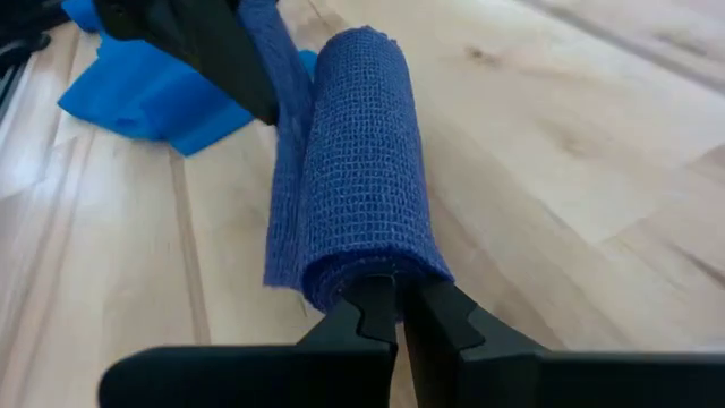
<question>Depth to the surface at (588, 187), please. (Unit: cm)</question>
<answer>The surface at (588, 187) is at a depth of 13.5 centimetres.</answer>
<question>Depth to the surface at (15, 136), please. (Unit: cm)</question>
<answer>The surface at (15, 136) is at a depth of 26.6 centimetres.</answer>
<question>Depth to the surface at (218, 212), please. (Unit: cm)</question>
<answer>The surface at (218, 212) is at a depth of 17.1 centimetres.</answer>
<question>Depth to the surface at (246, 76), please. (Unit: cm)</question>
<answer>The surface at (246, 76) is at a depth of 11.4 centimetres.</answer>
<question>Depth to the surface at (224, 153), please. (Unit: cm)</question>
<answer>The surface at (224, 153) is at a depth of 19.7 centimetres.</answer>
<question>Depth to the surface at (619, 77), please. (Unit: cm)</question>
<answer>The surface at (619, 77) is at a depth of 16.6 centimetres.</answer>
